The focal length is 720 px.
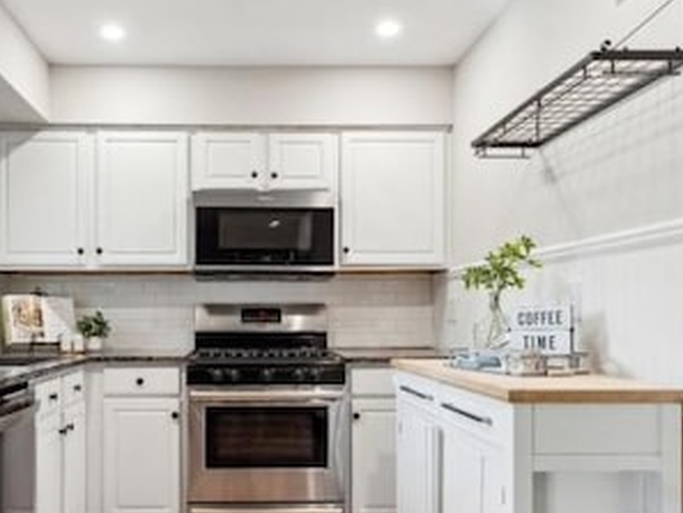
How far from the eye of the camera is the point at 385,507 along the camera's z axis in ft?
11.8

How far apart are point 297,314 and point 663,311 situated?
2.41 m

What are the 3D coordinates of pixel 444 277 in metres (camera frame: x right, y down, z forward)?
(0.56, 0.13, 4.15)

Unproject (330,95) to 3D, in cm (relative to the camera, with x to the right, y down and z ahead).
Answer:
(-8, -87, 409)

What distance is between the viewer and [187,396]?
3500 mm

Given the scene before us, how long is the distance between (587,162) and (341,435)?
1760 millimetres

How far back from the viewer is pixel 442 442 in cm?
237

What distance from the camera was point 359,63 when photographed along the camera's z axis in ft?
13.3

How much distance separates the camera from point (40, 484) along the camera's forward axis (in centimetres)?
269

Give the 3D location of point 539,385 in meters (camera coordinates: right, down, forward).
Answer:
(0.49, 0.33, 1.86)

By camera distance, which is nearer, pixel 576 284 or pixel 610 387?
pixel 610 387

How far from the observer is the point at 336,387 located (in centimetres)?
356

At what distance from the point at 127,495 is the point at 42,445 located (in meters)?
0.84

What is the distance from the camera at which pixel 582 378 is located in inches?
83.5

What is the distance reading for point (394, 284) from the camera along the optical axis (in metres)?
4.32

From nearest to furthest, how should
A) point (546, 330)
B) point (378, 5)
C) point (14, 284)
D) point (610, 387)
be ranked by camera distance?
1. point (610, 387)
2. point (546, 330)
3. point (378, 5)
4. point (14, 284)

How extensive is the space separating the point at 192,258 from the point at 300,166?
30.8 inches

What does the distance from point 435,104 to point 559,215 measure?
62.5 inches

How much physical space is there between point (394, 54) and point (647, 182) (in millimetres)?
2043

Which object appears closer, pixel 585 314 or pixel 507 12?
pixel 585 314

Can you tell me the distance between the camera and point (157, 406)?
353 centimetres

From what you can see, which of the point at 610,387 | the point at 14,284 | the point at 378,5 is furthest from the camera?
the point at 14,284

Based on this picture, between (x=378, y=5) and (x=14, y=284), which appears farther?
(x=14, y=284)
